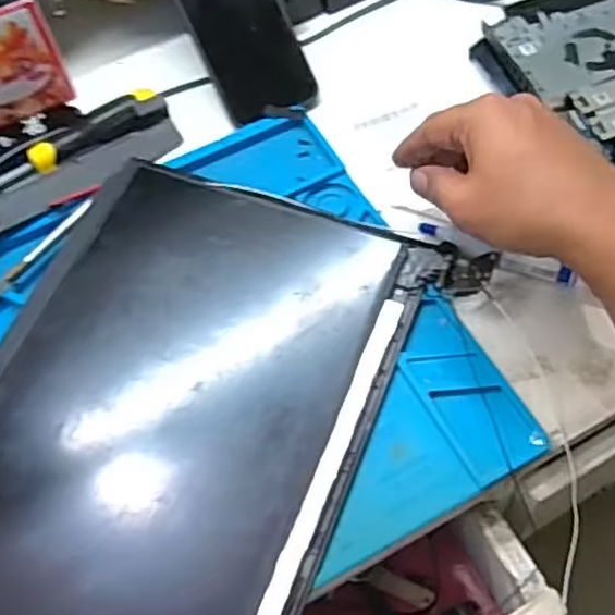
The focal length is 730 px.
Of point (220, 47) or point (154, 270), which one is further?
point (220, 47)

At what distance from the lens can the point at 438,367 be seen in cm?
44.5

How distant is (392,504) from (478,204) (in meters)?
0.17

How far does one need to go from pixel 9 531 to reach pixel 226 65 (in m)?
0.35

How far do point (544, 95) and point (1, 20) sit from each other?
15.41 inches

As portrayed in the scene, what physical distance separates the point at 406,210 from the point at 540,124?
0.15 metres

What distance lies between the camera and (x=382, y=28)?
618 millimetres

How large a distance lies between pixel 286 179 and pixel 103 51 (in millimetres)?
244

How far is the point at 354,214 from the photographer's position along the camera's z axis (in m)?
0.51

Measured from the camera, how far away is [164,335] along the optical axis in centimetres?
46.7

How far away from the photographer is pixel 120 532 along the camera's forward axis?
0.42 metres

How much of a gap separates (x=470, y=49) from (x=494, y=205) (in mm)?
263

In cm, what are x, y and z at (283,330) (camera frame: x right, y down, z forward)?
(-1.5, 1.4, 46.5)

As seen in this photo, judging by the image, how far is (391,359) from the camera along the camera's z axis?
17.64 inches

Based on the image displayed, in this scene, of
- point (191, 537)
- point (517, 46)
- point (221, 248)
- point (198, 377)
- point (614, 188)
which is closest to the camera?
point (614, 188)

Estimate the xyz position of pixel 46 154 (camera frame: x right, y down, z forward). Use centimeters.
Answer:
(-19.3, -11.4, 55.4)

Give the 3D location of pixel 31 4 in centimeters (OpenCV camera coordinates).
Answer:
(-19.8, -21.7, 53.7)

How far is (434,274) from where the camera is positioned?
0.47 m

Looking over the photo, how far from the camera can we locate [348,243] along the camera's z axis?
0.49m

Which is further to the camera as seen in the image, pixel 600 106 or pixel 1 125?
pixel 1 125

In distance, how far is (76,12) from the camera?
25.36 inches

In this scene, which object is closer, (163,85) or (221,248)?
(221,248)

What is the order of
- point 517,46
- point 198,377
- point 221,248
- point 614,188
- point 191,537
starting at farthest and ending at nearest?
point 517,46 → point 221,248 → point 198,377 → point 191,537 → point 614,188
